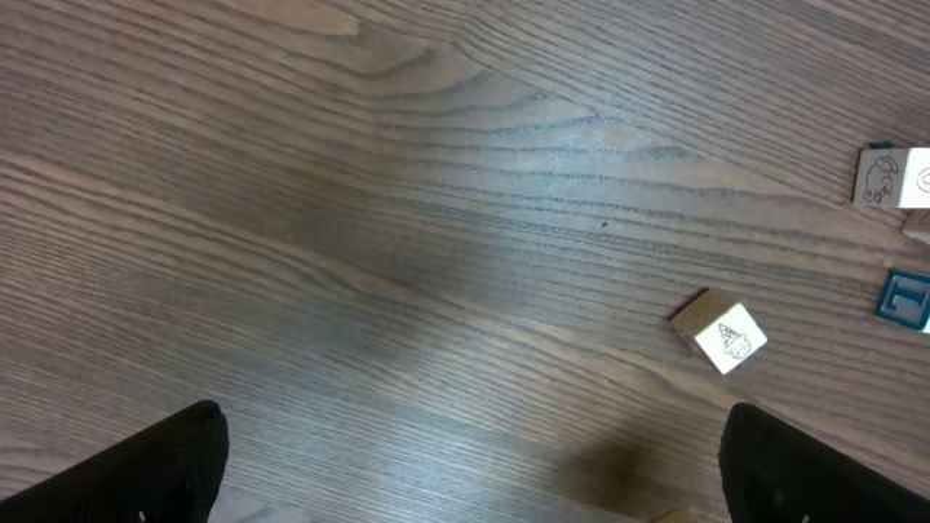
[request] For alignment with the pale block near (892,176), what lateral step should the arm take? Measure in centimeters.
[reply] 22 centimeters right.
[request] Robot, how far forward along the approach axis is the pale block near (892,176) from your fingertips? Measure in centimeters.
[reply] 17 centimeters.
